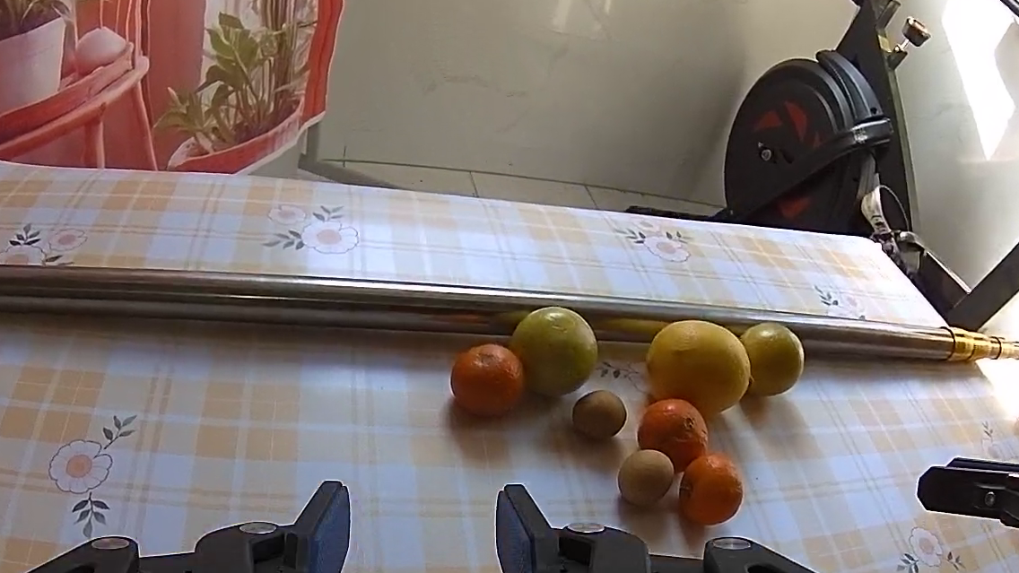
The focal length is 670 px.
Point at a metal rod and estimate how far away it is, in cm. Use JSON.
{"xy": [55, 290], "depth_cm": 33.8}
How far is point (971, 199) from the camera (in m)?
0.98
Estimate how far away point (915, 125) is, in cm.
108.6
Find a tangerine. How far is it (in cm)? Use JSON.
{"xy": [488, 378], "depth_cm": 33.5}
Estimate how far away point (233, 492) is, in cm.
29.0
